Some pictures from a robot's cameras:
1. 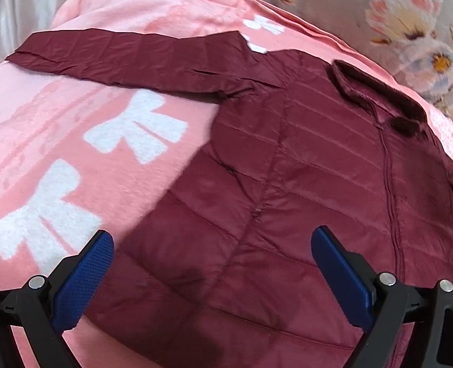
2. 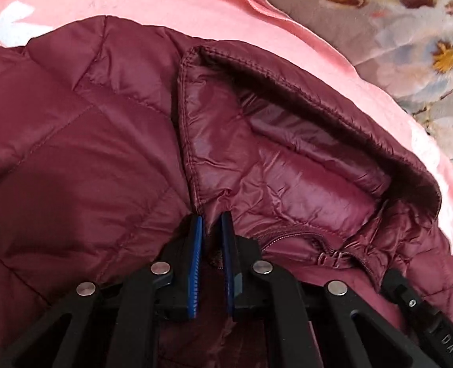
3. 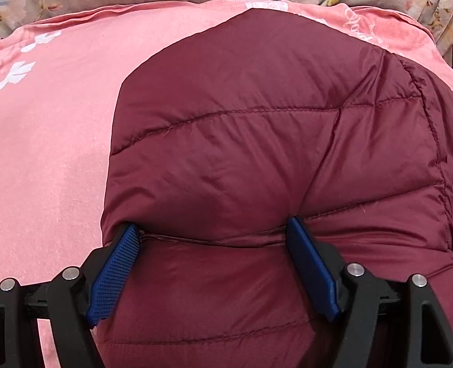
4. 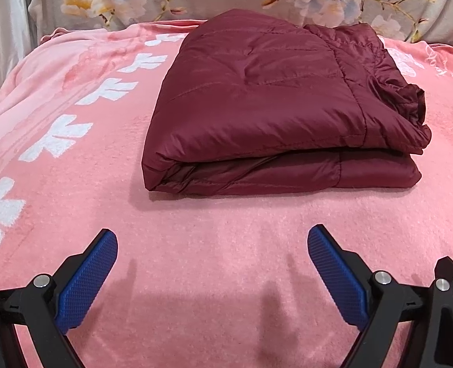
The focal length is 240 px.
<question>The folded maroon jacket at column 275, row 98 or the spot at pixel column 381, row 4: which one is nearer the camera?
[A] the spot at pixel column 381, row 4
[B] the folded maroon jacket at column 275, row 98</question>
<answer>B</answer>
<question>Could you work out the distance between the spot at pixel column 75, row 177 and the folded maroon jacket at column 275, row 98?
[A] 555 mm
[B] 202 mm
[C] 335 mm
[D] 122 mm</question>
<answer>B</answer>
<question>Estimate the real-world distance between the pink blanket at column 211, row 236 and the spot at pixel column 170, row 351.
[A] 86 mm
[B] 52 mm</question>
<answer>A</answer>
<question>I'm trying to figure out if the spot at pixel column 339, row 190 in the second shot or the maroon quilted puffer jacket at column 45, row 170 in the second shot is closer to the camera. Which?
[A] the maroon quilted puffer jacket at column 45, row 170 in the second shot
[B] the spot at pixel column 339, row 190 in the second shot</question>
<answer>A</answer>
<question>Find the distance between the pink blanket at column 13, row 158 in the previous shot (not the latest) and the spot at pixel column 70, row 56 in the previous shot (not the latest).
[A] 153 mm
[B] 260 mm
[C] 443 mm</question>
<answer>B</answer>
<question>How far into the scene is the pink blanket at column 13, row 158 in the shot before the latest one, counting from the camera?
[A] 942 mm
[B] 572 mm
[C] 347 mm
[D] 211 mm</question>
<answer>D</answer>
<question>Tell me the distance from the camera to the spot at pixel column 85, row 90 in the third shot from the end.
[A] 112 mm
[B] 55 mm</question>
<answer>A</answer>
